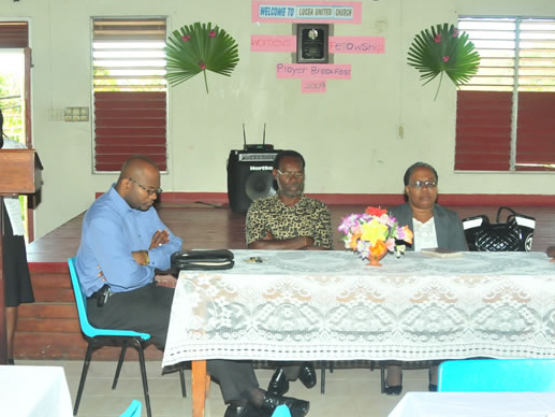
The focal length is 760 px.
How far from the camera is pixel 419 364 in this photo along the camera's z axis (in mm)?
4646

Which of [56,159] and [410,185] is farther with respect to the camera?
[56,159]

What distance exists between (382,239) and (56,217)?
19.1ft

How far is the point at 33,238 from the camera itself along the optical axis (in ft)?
28.6

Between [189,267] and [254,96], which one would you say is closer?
[189,267]

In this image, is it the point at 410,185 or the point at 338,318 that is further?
the point at 410,185

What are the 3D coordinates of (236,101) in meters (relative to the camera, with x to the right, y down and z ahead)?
(-0.46, -1.20, 8.67)

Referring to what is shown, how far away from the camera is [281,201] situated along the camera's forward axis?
15.0ft

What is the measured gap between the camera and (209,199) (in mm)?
8745

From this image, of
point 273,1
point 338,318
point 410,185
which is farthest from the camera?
point 273,1

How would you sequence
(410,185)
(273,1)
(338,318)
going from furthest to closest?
(273,1) > (410,185) > (338,318)

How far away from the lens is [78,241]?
20.7 ft

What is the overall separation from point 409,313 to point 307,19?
18.5 feet

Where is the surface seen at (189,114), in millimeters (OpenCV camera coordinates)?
(-998, -1062, 8644)

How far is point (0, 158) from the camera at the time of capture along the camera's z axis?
2.98 metres

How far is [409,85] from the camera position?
8768 millimetres

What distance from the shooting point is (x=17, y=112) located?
12.7m

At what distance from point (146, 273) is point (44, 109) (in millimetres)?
5320

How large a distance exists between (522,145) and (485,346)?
5788mm

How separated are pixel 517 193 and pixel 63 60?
5.37 metres

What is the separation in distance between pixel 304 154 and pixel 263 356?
5.52 m

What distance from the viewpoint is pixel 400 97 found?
346 inches

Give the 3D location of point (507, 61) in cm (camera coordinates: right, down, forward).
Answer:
(257, -164, 885)
